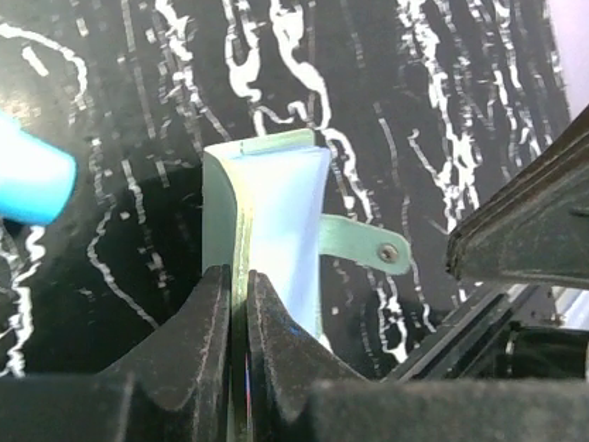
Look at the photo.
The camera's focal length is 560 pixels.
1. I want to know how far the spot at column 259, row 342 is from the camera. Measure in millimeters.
95 millimeters from the camera.
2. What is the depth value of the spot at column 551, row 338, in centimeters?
Approximately 40.3 centimeters.
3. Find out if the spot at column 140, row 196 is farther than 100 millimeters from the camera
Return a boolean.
True
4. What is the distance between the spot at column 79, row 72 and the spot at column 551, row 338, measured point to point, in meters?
About 0.358 meters.
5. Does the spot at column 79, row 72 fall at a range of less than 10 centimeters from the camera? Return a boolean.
False
